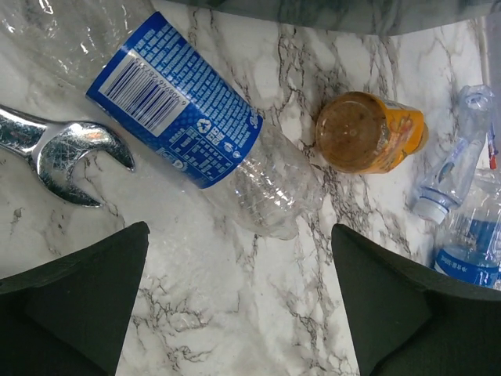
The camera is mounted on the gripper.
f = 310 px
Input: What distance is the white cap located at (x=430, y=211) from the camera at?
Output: approx. 0.336 metres
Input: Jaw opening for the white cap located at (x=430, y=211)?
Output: approx. 0.022 metres
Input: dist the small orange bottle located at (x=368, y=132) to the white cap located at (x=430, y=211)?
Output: approx. 0.172 metres
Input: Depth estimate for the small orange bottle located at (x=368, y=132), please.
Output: approx. 0.223 metres
